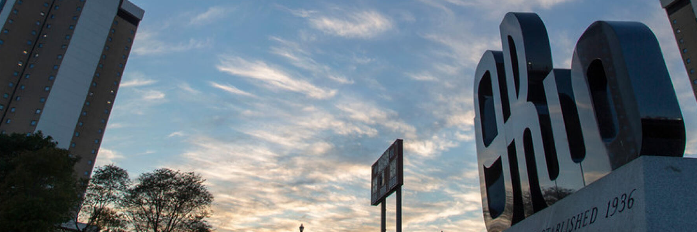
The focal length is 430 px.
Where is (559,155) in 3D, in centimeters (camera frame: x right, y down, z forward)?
(623, 117, 1291)

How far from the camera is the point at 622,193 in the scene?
9.36 meters

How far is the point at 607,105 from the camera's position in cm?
1114

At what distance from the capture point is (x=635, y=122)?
9528mm

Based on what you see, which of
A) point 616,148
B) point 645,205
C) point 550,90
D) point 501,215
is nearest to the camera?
point 645,205

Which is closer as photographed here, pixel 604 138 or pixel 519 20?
pixel 604 138

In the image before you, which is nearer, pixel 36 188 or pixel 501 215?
pixel 501 215

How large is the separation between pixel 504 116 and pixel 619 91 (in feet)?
23.0

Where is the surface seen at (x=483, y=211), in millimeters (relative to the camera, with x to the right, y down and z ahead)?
(5967, 4228, 19343)

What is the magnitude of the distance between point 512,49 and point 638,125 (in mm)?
7723

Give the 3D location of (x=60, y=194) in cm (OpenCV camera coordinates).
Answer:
(-2050, 559, 3041)

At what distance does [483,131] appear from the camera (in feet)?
65.6

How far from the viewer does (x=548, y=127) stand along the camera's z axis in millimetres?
13907

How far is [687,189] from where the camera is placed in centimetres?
879

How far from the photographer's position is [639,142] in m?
9.34

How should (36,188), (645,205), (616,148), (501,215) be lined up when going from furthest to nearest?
(36,188) > (501,215) > (616,148) > (645,205)

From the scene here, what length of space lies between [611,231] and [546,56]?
6.92m

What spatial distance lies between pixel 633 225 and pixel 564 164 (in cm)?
390

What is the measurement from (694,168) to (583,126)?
2.86 m

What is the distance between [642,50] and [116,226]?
47556 millimetres

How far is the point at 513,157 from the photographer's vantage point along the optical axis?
54.5 ft

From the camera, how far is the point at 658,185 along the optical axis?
28.5 ft

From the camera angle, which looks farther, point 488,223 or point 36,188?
point 36,188
